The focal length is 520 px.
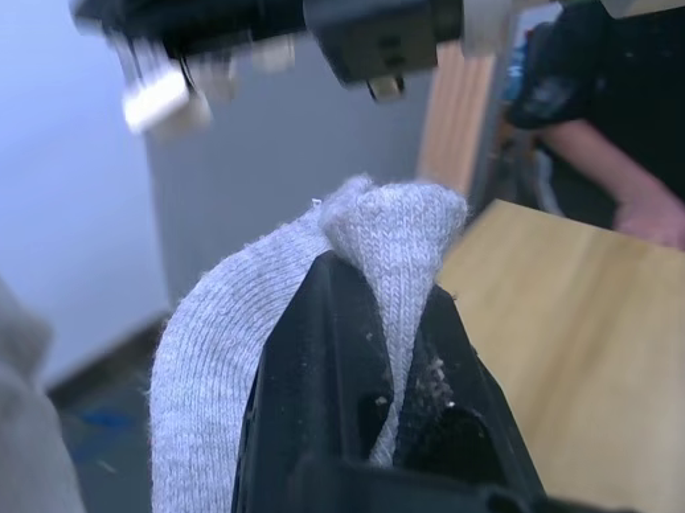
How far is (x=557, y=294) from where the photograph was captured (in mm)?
501

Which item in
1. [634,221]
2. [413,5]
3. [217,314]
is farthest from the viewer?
[634,221]

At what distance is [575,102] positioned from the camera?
88.5 cm

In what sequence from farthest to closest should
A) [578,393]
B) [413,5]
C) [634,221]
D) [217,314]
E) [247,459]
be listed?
1. [634,221]
2. [578,393]
3. [413,5]
4. [217,314]
5. [247,459]

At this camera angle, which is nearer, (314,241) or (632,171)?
(314,241)

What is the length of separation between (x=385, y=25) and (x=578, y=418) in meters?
0.343

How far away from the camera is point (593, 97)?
2.891 ft

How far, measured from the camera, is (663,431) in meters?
0.370

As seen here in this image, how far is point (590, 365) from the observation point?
0.423m

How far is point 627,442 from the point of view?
365mm

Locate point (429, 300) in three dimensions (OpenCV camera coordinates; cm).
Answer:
(1.2, 0.6, 7.5)

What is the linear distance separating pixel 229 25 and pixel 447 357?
0.127 metres

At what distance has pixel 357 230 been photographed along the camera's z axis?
3.07 inches

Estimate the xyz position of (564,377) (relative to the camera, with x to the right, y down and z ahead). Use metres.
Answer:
(0.173, 0.095, 0.415)

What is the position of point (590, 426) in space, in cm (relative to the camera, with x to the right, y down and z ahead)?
(17.6, 12.1, 37.7)

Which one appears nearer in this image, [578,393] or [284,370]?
[284,370]

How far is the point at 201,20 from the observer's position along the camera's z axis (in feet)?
0.492

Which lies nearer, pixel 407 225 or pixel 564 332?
pixel 407 225

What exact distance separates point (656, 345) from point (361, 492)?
47.0 centimetres

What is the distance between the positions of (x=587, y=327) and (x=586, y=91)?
57.1 centimetres

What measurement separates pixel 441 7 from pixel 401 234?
3.45 inches

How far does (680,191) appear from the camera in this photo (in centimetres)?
88.5

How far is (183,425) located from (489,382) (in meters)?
0.049
